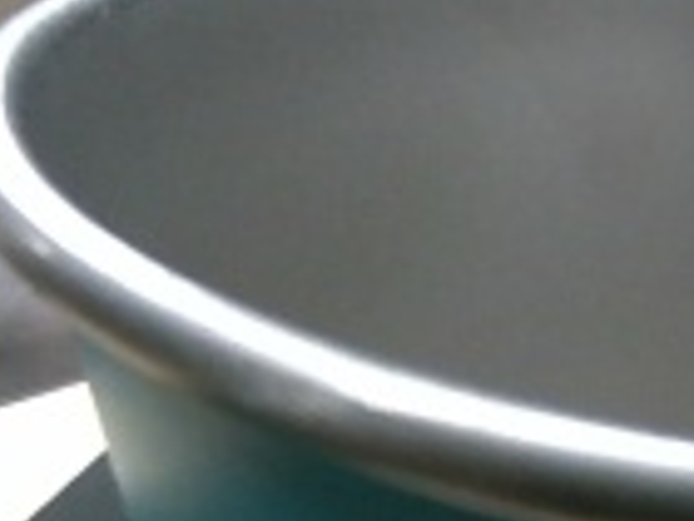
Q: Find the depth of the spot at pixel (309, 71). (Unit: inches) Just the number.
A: 3.9
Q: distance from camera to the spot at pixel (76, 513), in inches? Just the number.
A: 3.2
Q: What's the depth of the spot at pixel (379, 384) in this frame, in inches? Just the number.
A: 1.6
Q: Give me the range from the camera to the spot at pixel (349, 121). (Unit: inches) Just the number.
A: 4.0
